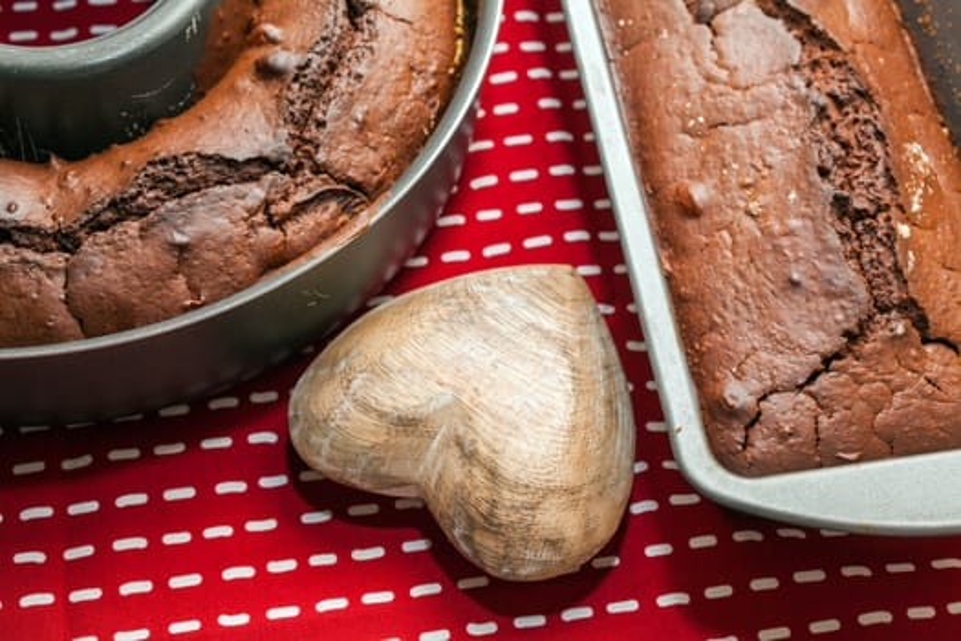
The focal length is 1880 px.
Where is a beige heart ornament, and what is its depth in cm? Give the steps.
Position in the image: (480, 416)
Endpoints: (323, 354), (630, 475)
Span in the image = √((630 − 323)² + (475 − 354)²) = 330 px
True span ≈ 9.8 cm
Depth = focal length × true span ÷ span in the image = 1880 × 9.8 ÷ 330 = 55.8 cm
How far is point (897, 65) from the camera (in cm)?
58.3
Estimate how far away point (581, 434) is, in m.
0.552
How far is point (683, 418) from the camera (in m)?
0.542
